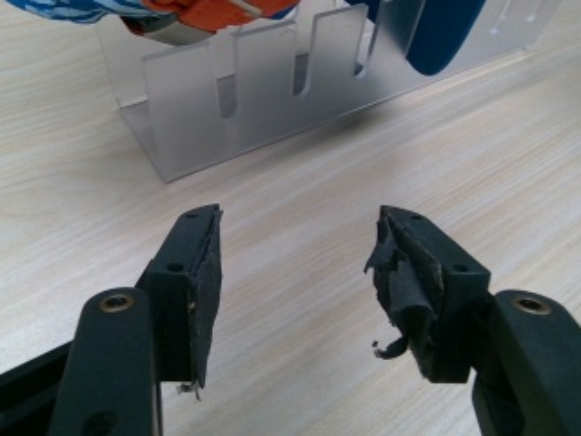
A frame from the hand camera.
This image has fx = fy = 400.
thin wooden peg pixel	No thin wooden peg in view
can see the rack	Yes
